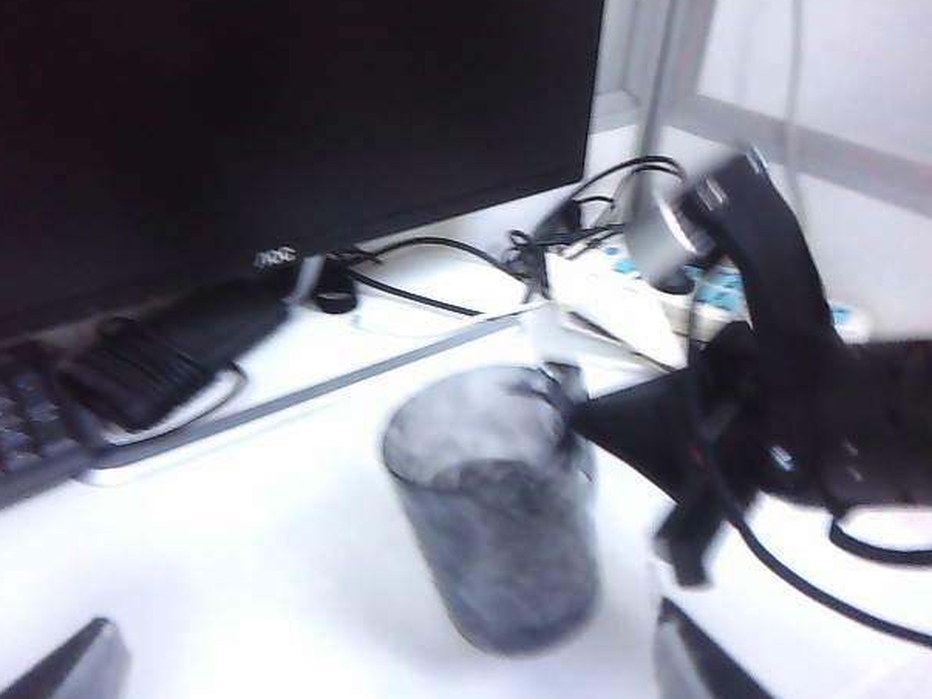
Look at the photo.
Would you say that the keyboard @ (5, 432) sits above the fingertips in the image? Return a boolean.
True.

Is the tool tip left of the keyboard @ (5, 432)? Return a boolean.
false

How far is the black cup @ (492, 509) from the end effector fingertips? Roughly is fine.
Approximately 6 inches.

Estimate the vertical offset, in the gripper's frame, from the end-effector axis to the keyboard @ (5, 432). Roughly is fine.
You'd move 6 inches down.

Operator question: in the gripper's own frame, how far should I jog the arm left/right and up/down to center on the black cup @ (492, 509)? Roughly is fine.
Shift 1 inch right and 4 inches down.

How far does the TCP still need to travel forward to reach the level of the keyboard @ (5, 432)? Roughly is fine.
Something like 10 inches.

